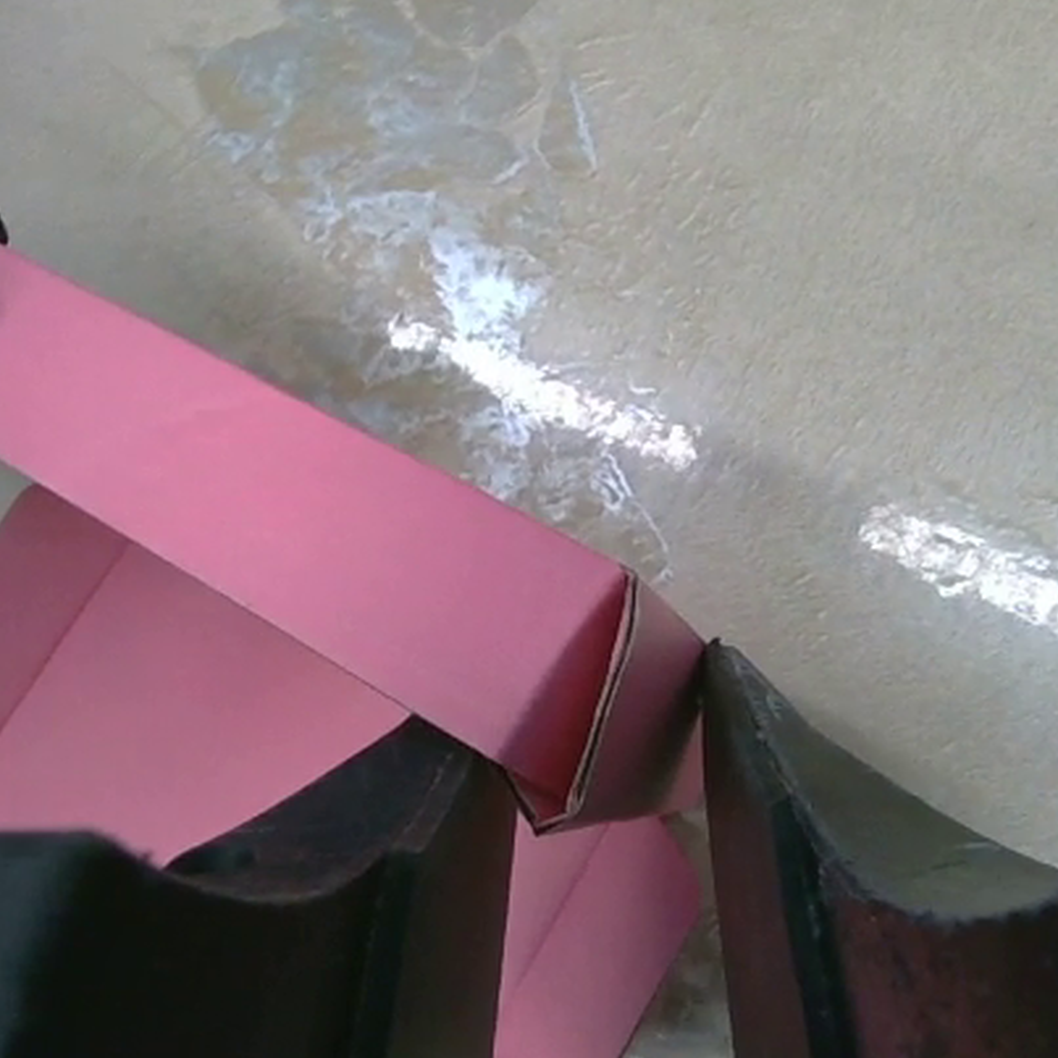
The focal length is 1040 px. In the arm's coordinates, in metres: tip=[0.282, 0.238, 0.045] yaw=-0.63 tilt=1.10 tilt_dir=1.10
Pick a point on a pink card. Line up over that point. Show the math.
Pink card: at (227, 592)
Spot straight below the gripper: (609, 667)
Error right in the image ≈ -0.028 m
Error up in the image ≈ 0.004 m
Image right, in the arm's axes = (cos(yaw), sin(yaw)) = (cos(-0.63), sin(-0.63)) = (0.808, -0.589)
Image up, in the arm's axes = (-sin(yaw), cos(yaw)) = (0.589, 0.808)
Move = error right × image right + error up × image up = -0.028 × (0.808, -0.589) + 0.004 × (0.589, 0.808) = (-0.020, 0.020) m
New position = tip + move = (0.282, 0.238) + (-0.020, 0.020) = (0.262, 0.258) m
Distance to move = √((-0.020)² + 0.020²) = 0.028 m
Lined up already (within 0.02 m)? 0.028 ≥ 0.02, so no
